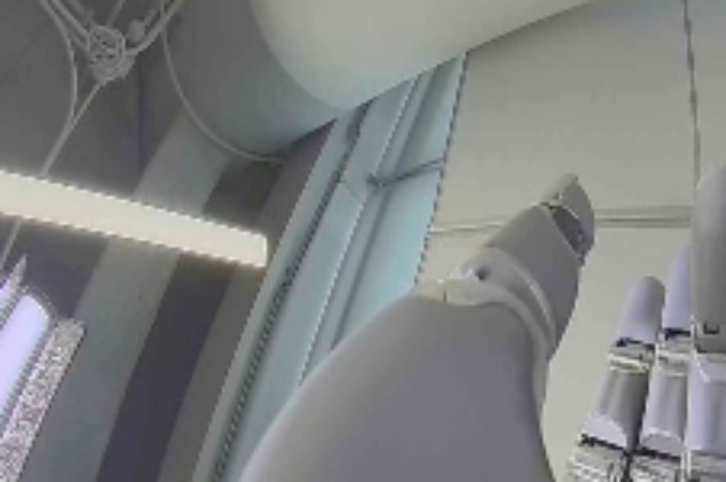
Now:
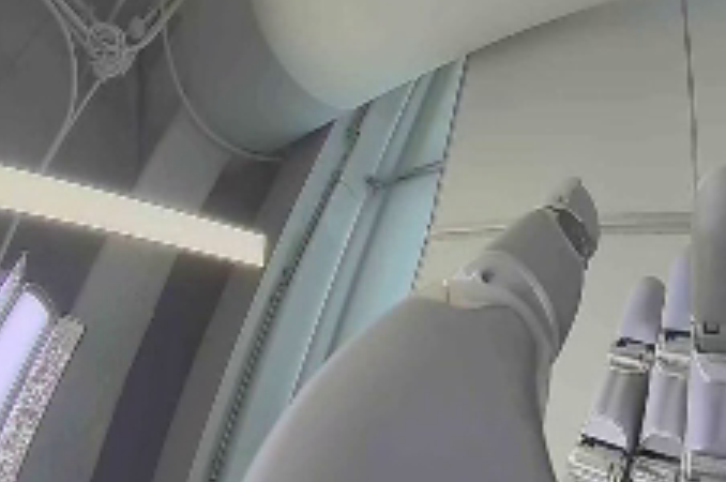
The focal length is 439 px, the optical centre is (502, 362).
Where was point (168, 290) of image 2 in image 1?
[170, 293]
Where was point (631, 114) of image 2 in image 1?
[632, 108]
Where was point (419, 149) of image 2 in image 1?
[419, 148]
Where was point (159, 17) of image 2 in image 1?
[158, 19]
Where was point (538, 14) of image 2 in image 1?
[537, 10]
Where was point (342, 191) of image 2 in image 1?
[343, 191]
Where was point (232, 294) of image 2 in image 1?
[235, 295]
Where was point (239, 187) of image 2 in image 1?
[240, 189]
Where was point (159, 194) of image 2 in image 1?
[160, 197]
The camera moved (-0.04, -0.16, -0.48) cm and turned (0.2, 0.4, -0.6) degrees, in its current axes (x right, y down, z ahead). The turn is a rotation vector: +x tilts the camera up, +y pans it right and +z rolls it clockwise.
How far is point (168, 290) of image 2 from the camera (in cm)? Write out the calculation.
Same point in image 1: (170, 293)
Lens distortion: too large to triangulate
Estimated depth ≈ 135.0 cm
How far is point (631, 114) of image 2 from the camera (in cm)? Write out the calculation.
Same point in image 1: (632, 108)
Lens distortion: too large to triangulate
Estimated depth ≈ 122.3 cm
